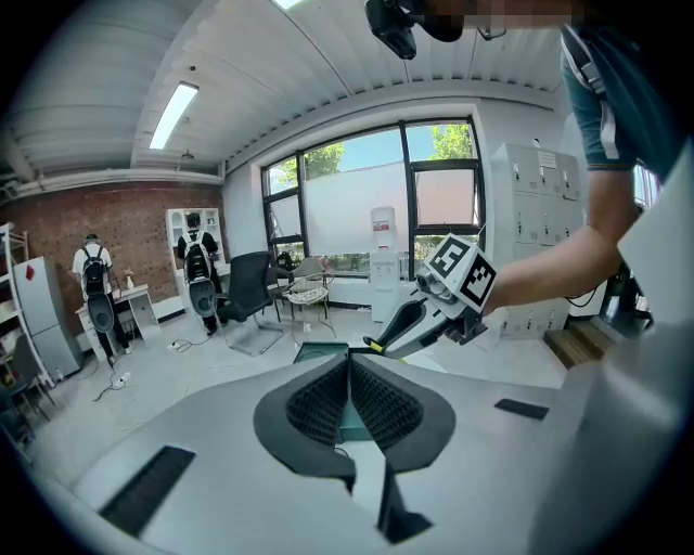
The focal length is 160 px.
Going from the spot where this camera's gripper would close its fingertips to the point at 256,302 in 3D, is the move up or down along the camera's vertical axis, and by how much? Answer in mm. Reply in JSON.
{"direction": "down", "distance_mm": 251}

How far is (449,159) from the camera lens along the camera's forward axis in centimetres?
179.1

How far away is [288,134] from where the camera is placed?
213.2cm

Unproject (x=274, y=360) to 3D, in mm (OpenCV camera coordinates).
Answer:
(-732, 862, 1439)

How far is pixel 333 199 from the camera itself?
2.623m

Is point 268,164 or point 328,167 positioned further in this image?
point 268,164

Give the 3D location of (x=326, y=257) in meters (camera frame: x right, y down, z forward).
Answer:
(-0.403, -0.311, 3.027)

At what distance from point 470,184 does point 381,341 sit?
267.1cm

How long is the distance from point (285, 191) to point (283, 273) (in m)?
1.651

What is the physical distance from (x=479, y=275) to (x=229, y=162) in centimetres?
457.8

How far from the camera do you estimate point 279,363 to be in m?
1.397

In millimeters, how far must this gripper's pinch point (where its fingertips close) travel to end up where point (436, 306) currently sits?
151

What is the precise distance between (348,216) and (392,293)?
4.815ft

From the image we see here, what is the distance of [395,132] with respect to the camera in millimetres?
1963

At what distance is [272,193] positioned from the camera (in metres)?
3.063

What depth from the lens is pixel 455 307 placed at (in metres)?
0.187

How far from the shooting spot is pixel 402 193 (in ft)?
7.222

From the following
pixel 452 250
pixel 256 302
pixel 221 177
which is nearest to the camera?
pixel 452 250

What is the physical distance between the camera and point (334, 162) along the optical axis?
7.980ft

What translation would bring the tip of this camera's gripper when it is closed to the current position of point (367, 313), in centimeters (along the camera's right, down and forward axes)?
(26.2, 52.9, 222.9)

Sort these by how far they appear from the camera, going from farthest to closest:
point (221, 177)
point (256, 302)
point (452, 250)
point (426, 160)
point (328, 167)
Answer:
point (221, 177)
point (328, 167)
point (426, 160)
point (256, 302)
point (452, 250)

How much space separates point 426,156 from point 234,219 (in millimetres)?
3930

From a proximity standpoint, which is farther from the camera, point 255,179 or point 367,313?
point 255,179

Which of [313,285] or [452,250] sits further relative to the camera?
[313,285]

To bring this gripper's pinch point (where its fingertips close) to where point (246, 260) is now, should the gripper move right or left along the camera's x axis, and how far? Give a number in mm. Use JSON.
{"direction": "left", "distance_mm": 940}

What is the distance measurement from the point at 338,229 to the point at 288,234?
1118 mm

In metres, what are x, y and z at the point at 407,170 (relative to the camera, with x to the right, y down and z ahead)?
(0.831, -1.468, 2.026)
